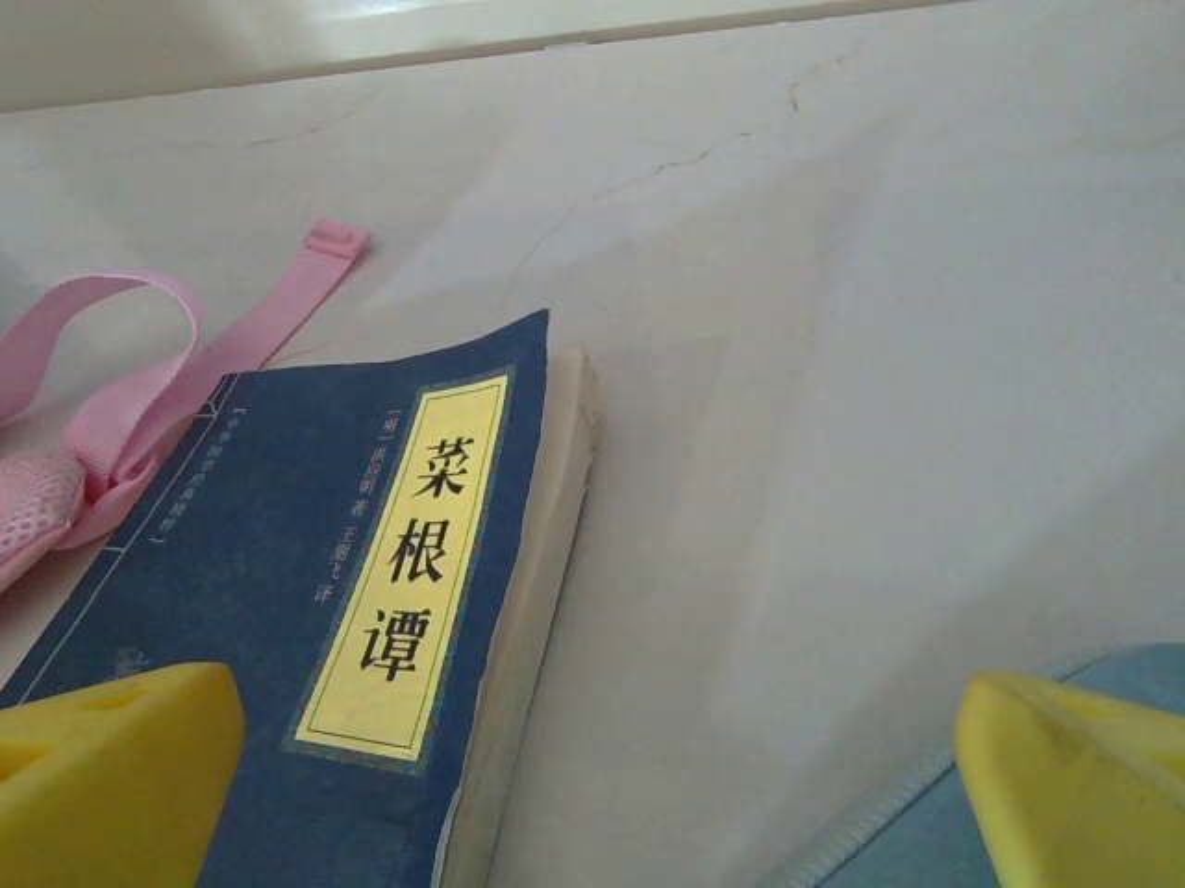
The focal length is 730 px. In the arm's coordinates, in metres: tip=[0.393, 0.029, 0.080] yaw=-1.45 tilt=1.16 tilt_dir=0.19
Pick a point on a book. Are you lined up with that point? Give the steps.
Book: at (354, 613)
Spot straight below the gripper: (648, 819)
Error right in the picture: about -0.066 m
Error up in the picture: about 0.041 m
Picture right, in the arm's axes = (cos(yaw), sin(yaw)) = (cos(-1.45), sin(-1.45)) = (0.121, -0.993)
Picture up, in the arm's axes = (-sin(yaw), cos(yaw)) = (0.993, 0.121)
Move = error right * picture right + error up * picture up = -0.066 * (0.121, -0.993) + 0.041 * (0.993, 0.121) = (0.033, 0.070) m
Target = tip + move = (0.393, 0.029) + (0.033, 0.070) = (0.426, 0.099) m
Distance to move = sqrt(0.033^2 + 0.070^2) = 0.077 m
Lined up (within 0.02 m)? 0.077 >= 0.02, so no
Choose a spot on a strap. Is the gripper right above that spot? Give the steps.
Strap: at (126, 419)
Spot straight below the gripper: (648, 819)
Error right in the picture: about -0.153 m
Error up in the picture: about 0.109 m
Picture right, in the arm's axes = (cos(yaw), sin(yaw)) = (cos(-1.45), sin(-1.45)) = (0.121, -0.993)
Picture up, in the arm's axes = (-sin(yaw), cos(yaw)) = (0.993, 0.121)
Move = error right * picture right + error up * picture up = -0.153 * (0.121, -0.993) + 0.109 * (0.993, 0.121) = (0.090, 0.165) m
Target = tip + move = (0.393, 0.029) + (0.090, 0.165) = (0.483, 0.194) m
Distance to move = sqrt(0.090^2 + 0.165^2) = 0.188 m
Lined up (within 0.02 m)? 0.188 >= 0.02, so no
